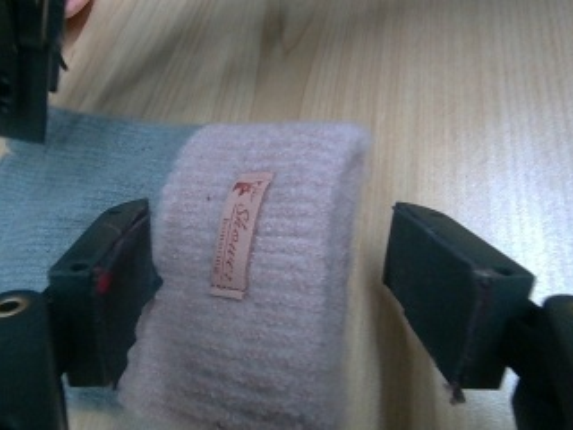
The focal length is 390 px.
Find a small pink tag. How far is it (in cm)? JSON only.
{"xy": [246, 194], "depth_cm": 12.5}
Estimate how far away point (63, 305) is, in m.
0.068
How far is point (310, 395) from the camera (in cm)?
8.5
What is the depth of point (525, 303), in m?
0.063
